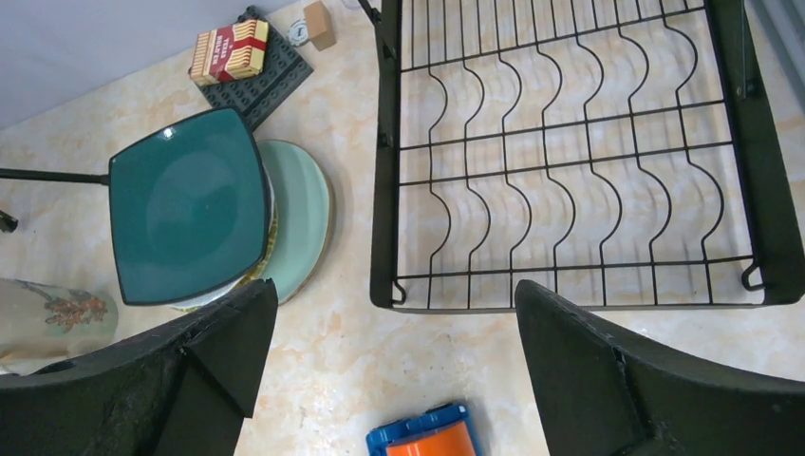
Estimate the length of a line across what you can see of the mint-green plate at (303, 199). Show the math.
Physical span ~ 16.2 cm
Opposite edges: (294, 145), (297, 291)
Span in pixels = sqrt((297 - 294)**2 + (291 - 145)**2) = 146 px
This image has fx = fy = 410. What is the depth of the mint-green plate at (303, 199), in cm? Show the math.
Depth = focal length * physical span / span in pixels = 410 * 16.2 / 146 = 45.5 cm
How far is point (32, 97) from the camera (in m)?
0.651
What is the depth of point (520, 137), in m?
0.382
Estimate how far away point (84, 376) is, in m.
0.063
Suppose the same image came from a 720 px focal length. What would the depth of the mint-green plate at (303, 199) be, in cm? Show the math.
Depth = focal length * physical span / span in pixels = 720 * 16.2 / 146 = 79.9 cm
